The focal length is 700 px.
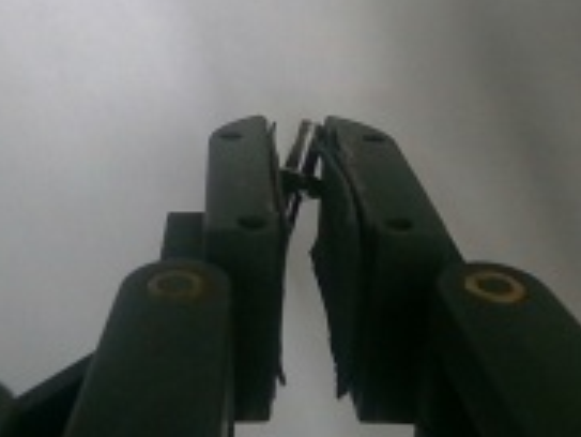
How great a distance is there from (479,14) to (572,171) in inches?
1.38

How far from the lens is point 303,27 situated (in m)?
0.126

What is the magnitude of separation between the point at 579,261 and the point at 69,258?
0.098 m

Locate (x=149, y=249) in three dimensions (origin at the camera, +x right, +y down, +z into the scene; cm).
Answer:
(-2.7, 0.6, 13.2)

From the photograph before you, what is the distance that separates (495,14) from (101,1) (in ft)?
0.238

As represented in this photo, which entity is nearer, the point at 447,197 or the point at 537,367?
the point at 537,367

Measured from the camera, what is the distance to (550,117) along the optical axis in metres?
0.134

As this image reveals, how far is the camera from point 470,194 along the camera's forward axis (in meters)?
0.135

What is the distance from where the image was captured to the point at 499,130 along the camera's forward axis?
0.133m

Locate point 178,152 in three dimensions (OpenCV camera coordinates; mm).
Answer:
(-21, -12, 128)

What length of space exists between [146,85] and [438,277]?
0.072 m

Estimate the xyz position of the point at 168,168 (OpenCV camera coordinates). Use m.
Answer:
(-0.023, -0.009, 0.129)

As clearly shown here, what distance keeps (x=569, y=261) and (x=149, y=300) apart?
0.098 meters

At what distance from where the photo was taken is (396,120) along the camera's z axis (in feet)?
0.431

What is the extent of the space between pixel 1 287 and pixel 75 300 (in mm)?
14

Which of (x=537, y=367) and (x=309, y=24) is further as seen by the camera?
(x=309, y=24)

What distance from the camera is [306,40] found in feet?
0.416

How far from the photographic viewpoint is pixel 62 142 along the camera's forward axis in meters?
0.126

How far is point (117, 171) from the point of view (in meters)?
0.128

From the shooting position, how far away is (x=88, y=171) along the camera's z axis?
5.02 inches
